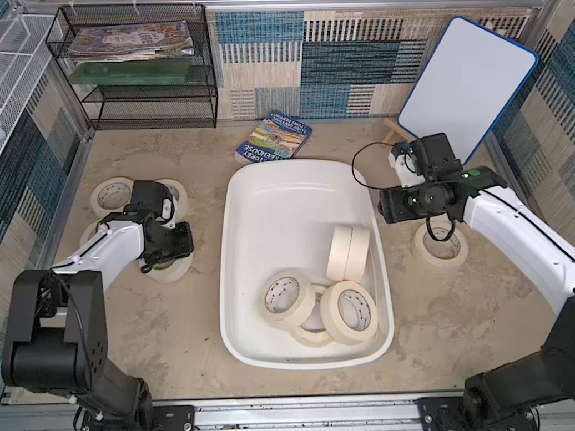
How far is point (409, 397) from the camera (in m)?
0.789
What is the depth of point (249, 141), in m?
1.150
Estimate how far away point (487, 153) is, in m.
1.186
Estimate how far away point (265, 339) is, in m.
0.837
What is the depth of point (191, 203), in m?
1.061
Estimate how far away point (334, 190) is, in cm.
106.3
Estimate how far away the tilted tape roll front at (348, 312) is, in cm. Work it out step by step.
True size ≈ 12.1 cm
Edges: (348, 280), (348, 344)
Size in the image = 344 - 280 = 64 px
Focal length ≈ 420 px
Depth = focal length * true size / size in the image = 420 * 12.1 / 64 = 79.4 cm
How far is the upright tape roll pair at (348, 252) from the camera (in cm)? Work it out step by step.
True size ≈ 11.2 cm
Edges: (343, 279), (352, 225)
Size in the image = sqrt((352 - 343)^2 + (279 - 225)^2) = 55 px
Depth = focal length * true size / size in the image = 420 * 11.2 / 55 = 85.5 cm
